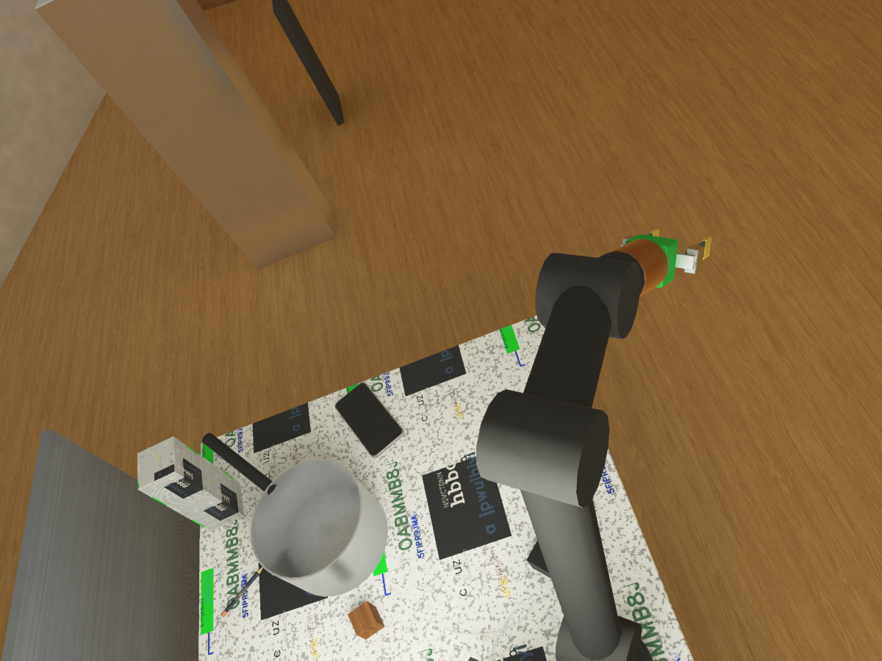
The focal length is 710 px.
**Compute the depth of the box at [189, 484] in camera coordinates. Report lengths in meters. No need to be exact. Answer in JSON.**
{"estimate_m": 1.2}

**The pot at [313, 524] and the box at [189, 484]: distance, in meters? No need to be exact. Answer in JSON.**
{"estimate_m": 0.2}

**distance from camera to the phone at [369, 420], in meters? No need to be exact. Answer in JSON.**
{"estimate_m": 1.3}

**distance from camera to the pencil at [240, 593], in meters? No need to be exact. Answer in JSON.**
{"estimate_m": 1.2}

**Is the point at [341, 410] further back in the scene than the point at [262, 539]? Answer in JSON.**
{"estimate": true}

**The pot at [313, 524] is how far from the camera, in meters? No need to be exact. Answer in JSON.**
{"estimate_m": 1.3}

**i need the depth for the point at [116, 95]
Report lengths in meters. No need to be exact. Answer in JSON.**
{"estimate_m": 2.0}

